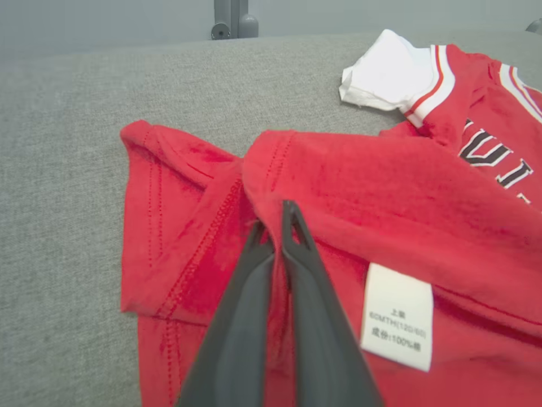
Prompt: Does the camera see pixel (x=1, y=210) at a greater distance than pixel (x=528, y=44)? (yes/no)
Response: No

Prompt: Does the camera see pixel (x=491, y=202) at a greater distance than pixel (x=299, y=17)? (yes/no)
Response: No

Prompt: Does the camera see pixel (x=540, y=103) at a greater distance than pixel (x=27, y=154)? (yes/no)
Response: Yes

Prompt: What's the distance from my viewpoint to pixel (x=90, y=204)?
Response: Approx. 14.5 centimeters

Prompt: Tell me the distance between pixel (x=528, y=44) and pixel (x=540, y=103).
Response: Approx. 22.3 centimeters

Prompt: Between pixel (x=299, y=17) and pixel (x=90, y=204), what's the distance?
Response: Approx. 59.9 centimeters

Prompt: What's the spatial distance between pixel (x=491, y=202) and pixel (x=27, y=154)?
Response: Approx. 25.7 centimeters

